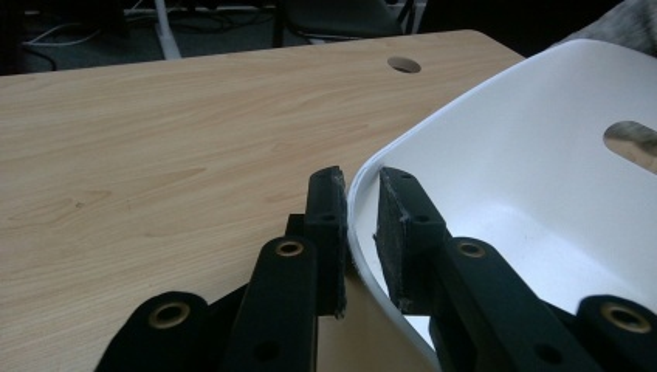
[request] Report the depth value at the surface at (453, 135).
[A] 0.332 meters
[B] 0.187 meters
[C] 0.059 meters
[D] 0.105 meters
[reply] [B] 0.187 meters
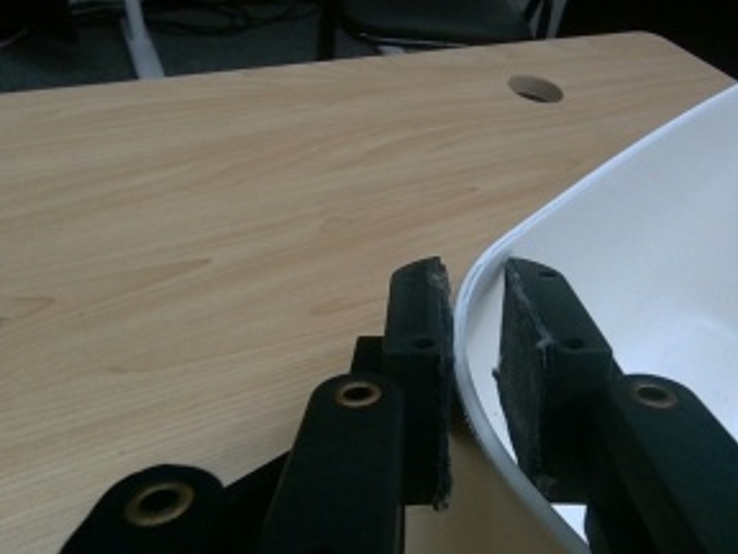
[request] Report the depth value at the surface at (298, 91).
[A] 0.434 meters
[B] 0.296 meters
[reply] [A] 0.434 meters
